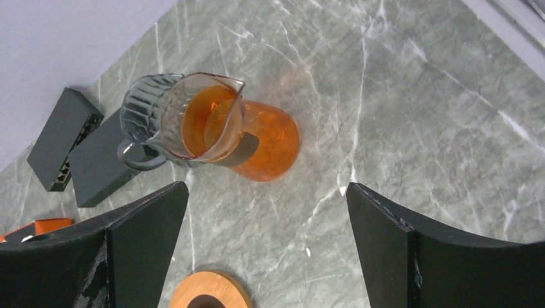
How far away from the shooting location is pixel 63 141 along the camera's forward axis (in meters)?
0.472

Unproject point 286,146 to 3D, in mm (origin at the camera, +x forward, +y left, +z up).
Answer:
(300, -9, 7)

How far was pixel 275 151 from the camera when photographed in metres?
0.284

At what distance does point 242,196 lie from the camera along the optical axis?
1.110 ft

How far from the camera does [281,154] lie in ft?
0.967

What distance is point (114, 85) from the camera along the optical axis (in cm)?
47.7

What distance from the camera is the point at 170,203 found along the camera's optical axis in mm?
127

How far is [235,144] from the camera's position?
22.9 centimetres

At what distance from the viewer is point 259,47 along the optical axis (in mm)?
363

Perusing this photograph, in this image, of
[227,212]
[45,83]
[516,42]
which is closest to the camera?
[516,42]

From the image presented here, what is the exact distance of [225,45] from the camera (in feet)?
1.270

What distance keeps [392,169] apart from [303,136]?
101 millimetres

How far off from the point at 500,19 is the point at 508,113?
0.090 m

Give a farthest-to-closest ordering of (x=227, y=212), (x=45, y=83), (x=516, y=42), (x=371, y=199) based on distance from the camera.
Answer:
(x=45, y=83)
(x=227, y=212)
(x=516, y=42)
(x=371, y=199)

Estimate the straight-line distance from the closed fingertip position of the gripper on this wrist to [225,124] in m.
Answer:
0.081

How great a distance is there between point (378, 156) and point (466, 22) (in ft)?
0.502

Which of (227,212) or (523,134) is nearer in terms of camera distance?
(523,134)

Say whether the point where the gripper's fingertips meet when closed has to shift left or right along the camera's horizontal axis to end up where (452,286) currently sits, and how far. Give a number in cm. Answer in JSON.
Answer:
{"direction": "right", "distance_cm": 4.4}

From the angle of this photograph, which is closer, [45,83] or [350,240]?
[350,240]

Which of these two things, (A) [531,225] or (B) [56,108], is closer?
(A) [531,225]

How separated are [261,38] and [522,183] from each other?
315mm

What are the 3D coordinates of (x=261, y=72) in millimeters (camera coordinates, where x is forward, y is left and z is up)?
(355, 20, 102)

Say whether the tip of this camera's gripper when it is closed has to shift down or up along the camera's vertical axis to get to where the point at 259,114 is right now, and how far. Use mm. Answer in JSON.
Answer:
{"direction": "up", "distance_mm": 56}

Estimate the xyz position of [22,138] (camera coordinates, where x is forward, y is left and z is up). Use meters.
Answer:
(0.549, 0.508, 0.029)

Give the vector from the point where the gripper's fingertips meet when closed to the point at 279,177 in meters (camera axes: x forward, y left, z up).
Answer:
(0.173, -0.008, -0.010)

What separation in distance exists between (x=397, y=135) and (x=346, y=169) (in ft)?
0.199

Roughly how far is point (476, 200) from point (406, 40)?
0.556ft
